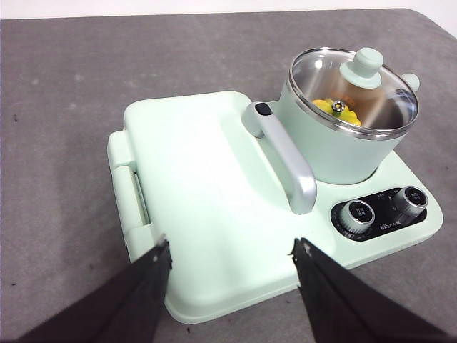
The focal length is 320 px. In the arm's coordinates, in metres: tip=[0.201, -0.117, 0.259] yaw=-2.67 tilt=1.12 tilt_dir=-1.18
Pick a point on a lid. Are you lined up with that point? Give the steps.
Lid: at (353, 92)
Spot straight below the gripper: below the image
Error right in the image ~ 0.156 m
Error up in the image ~ 0.269 m
Image right, in the arm's axes = (cos(yaw), sin(yaw)) = (cos(-2.67), sin(-2.67)) = (-0.891, -0.454)
Image up, in the arm's axes = (-sin(yaw), cos(yaw)) = (0.454, -0.891)
Move = error right * image right + error up * image up = 0.156 * (-0.891, -0.454) + 0.269 * (0.454, -0.891) = (-0.017, -0.311) m
New position = tip + move = (0.201, -0.117) + (-0.017, -0.311) = (0.184, -0.428) m
Distance to move = sqrt((-0.017)**2 + (-0.311)**2) = 0.311 m
Lined up (within 0.02 m)? 0.311 >= 0.02, so no
